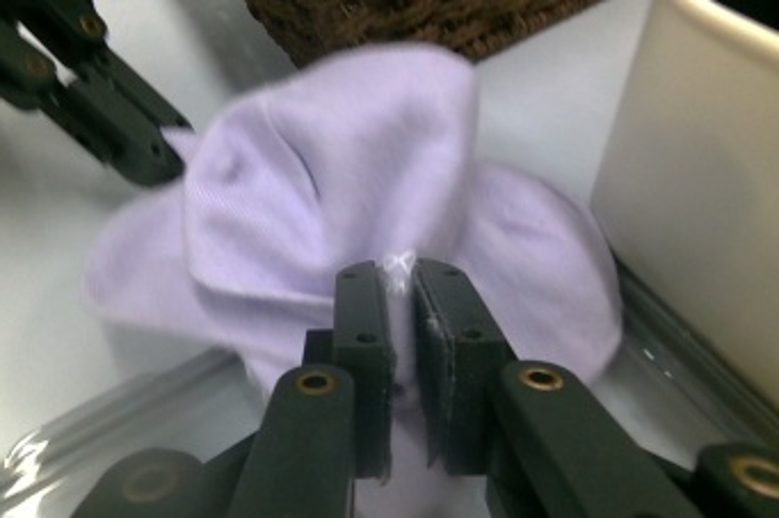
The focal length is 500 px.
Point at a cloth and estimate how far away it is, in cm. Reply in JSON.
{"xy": [334, 179], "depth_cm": 10.4}
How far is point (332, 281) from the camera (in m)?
0.103
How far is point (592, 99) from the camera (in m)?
0.176
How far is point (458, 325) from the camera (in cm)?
7.8
